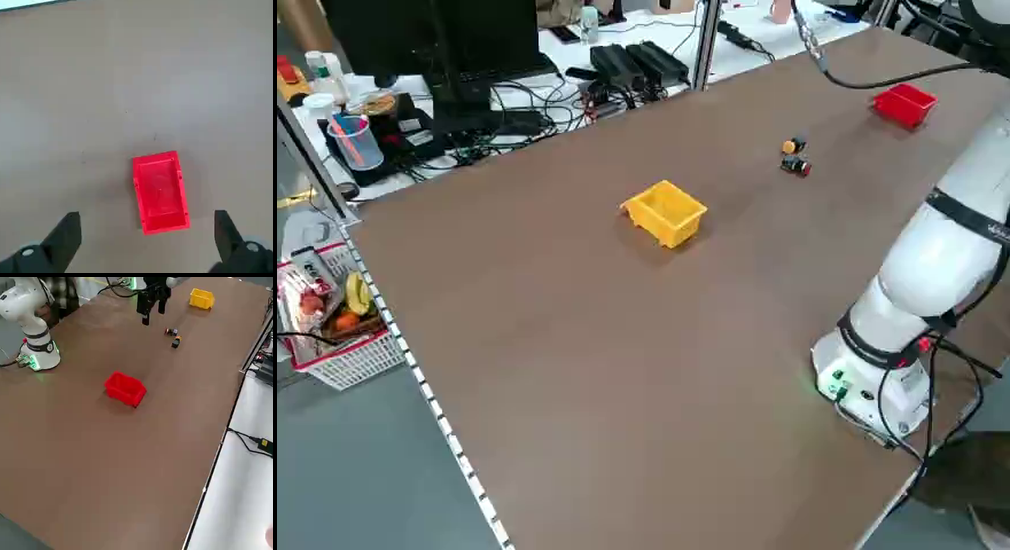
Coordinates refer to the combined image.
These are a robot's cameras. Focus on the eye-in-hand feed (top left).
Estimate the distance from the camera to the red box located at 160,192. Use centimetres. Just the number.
59.2
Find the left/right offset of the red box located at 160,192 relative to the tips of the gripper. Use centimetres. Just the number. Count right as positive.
+0.3
